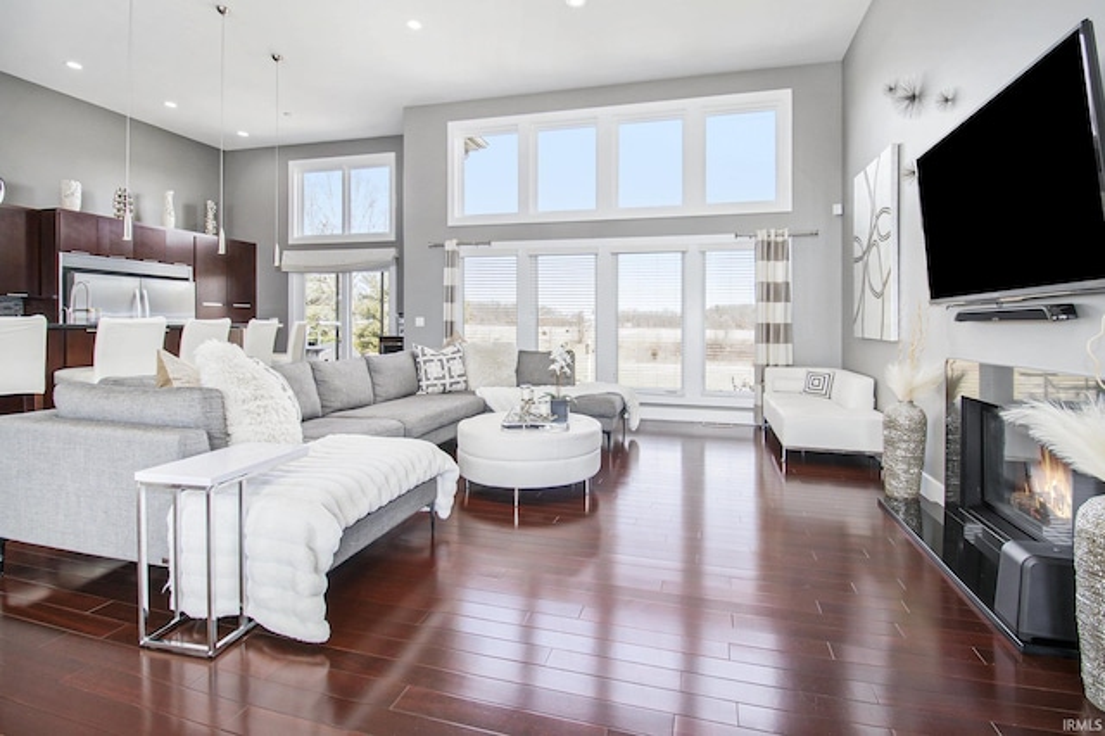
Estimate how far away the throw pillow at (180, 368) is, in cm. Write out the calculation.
Edge pixels: (156, 373), (199, 373)
Real size ≈ 19.8 cm
Size in pixels = 199 − 156 = 43 px
Focal length ≈ 600 px
Depth = focal length × real size / size in pixels = 600 × 19.8 / 43 = 276.3 cm
